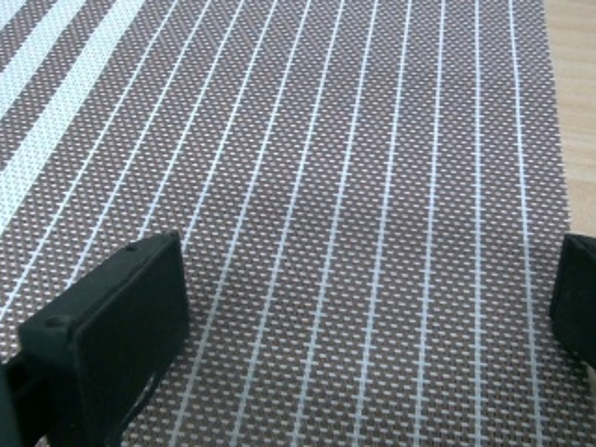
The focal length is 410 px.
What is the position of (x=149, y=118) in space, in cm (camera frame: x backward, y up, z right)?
(-13.3, 3.3, -4.7)

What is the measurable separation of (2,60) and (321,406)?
158mm

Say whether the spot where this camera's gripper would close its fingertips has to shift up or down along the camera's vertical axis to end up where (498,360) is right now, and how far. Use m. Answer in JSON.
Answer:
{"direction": "down", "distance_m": 0.025}

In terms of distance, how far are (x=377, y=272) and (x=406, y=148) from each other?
0.136 feet

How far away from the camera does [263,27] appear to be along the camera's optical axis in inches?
5.90

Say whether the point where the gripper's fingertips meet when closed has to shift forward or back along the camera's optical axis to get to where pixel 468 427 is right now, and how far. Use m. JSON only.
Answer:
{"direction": "back", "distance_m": 0.027}

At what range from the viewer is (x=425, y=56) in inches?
5.41

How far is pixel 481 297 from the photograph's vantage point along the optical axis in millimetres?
97

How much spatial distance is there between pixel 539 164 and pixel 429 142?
0.033 meters

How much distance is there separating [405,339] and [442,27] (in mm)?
115

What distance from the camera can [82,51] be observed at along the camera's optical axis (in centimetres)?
15.0

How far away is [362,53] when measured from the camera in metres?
0.140

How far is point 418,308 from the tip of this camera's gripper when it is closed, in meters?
0.023

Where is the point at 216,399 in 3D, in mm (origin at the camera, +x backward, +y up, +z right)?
(-91, -39, -18)

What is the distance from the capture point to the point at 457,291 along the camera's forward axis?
0.322 feet

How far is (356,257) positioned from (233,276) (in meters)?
0.032

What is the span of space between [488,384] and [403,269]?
0.108ft

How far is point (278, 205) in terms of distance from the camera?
0.114 meters

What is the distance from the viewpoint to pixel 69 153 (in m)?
0.128

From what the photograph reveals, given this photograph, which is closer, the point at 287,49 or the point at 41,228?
the point at 41,228

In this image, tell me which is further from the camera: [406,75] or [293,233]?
[406,75]

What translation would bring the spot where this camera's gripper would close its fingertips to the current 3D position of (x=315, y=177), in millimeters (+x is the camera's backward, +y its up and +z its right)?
(-6, 20, -13)

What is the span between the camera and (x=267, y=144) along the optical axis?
0.124 meters

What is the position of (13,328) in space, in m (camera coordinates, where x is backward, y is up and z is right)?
(-0.103, -0.025, -0.068)
